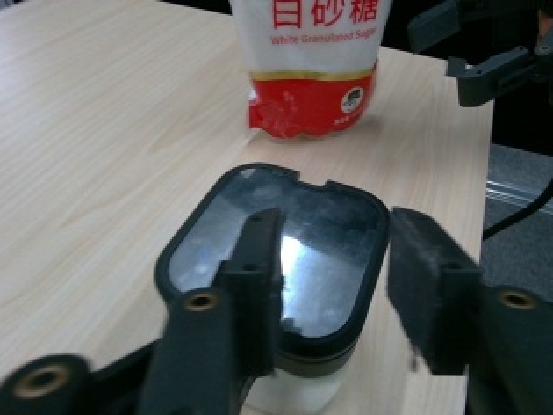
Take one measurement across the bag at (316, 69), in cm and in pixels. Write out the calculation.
Real span: about 9.3 cm
Edges: (248, 69), (374, 69)
Span in the image = 374 - 248 = 126 px
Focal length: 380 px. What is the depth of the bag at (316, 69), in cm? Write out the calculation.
Distance from the camera = focal length * real span / span in the image = 380 * 9.3 / 126 = 28.0 cm
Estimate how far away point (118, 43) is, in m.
0.43
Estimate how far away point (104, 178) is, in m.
0.28
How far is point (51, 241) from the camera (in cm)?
24.2
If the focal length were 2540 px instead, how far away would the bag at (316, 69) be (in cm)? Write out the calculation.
Distance from the camera = focal length * real span / span in the image = 2540 * 9.3 / 126 = 187.5 cm
